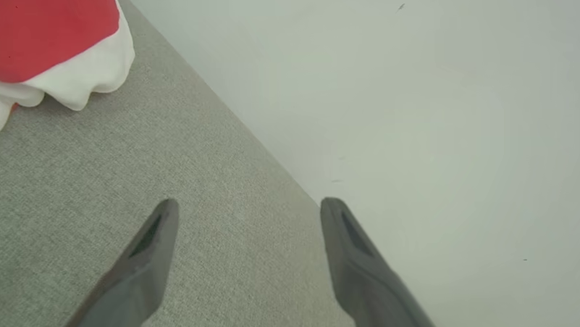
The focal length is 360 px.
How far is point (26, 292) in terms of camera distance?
0.454 ft

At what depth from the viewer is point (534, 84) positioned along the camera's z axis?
0.598 meters

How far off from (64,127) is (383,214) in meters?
0.598

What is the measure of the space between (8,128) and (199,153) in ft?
0.509

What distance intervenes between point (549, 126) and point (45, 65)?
71.2cm

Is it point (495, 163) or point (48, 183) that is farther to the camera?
point (495, 163)

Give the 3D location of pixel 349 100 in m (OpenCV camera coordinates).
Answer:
(0.096, -0.102, 0.608)

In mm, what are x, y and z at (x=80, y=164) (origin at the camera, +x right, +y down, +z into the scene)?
(-127, 0, 200)

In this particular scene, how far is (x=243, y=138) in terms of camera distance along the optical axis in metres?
0.427

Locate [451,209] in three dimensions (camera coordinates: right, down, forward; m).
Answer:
(0.301, 0.088, 0.692)

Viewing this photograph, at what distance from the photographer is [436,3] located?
0.552 m

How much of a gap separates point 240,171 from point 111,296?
29.1cm

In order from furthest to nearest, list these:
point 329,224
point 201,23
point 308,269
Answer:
point 201,23 → point 308,269 → point 329,224

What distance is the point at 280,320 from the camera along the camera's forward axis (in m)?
0.265

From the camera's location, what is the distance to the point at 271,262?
0.303 meters

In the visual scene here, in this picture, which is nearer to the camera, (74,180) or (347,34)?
(74,180)

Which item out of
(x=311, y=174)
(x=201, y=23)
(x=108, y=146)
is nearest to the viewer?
(x=108, y=146)

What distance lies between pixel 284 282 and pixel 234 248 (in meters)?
0.061

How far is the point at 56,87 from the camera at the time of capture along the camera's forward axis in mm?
180

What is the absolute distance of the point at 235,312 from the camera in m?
0.232

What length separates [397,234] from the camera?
71.6cm

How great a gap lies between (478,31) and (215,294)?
1.800 ft

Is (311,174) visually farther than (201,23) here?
Yes
